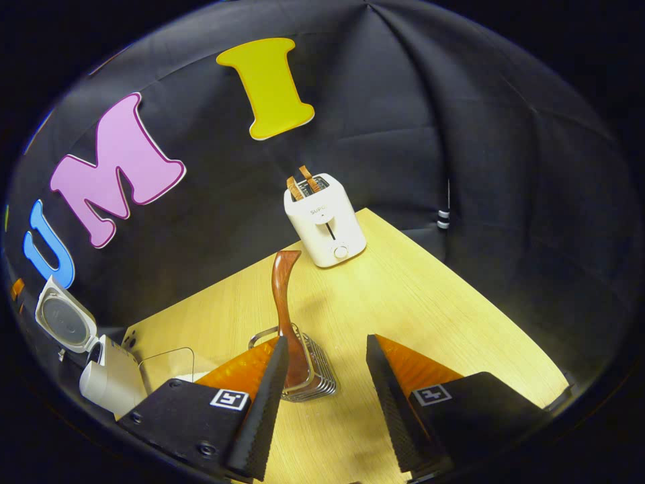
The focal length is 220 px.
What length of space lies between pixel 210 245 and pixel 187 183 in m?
0.204

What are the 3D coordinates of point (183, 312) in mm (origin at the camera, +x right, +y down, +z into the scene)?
(-432, 248, 536)

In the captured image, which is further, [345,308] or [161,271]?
[161,271]

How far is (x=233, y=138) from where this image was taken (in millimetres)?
383

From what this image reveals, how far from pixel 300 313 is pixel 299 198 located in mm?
254

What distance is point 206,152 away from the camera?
1.231 ft

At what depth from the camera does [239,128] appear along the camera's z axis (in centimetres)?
37.4

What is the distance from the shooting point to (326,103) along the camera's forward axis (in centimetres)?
40.8

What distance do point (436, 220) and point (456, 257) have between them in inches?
5.58

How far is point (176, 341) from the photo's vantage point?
426mm

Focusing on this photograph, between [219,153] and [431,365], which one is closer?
[431,365]

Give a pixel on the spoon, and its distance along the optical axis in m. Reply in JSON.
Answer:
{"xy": [284, 306], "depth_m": 0.223}

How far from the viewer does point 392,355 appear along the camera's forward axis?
0.341 feet

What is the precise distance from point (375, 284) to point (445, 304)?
0.130 meters

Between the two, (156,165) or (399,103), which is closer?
(156,165)

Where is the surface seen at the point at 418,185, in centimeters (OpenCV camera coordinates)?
(26.2, -17.5, 53.1)

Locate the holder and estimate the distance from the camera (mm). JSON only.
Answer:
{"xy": [298, 374], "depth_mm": 169}

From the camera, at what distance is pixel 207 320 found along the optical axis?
465 millimetres

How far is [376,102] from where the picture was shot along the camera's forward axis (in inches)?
15.69

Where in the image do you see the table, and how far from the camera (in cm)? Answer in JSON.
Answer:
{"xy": [437, 296], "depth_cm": 27.2}
